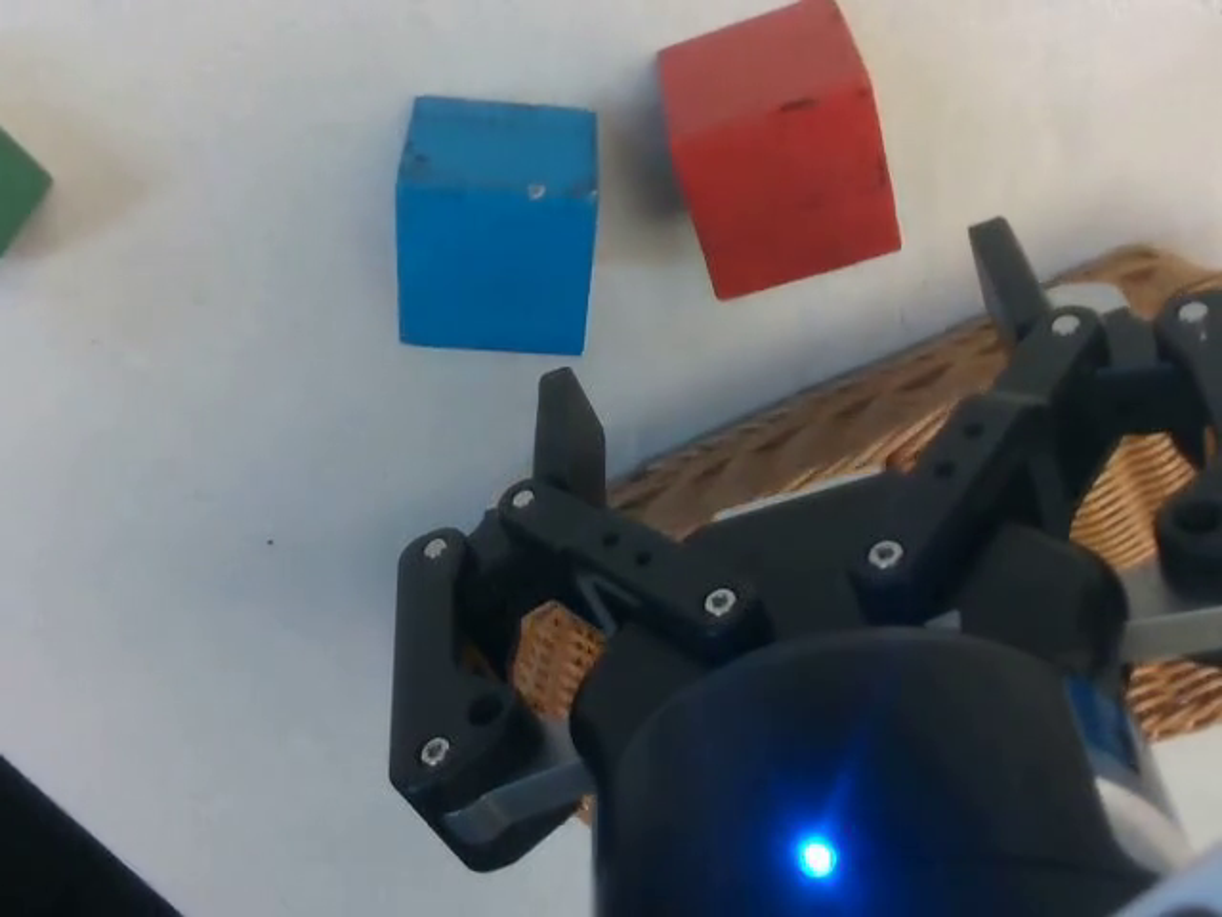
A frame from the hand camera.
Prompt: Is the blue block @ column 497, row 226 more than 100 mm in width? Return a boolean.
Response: false

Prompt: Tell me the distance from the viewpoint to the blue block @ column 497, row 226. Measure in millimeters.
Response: ~288 mm

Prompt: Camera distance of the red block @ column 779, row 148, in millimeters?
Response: ~274 mm

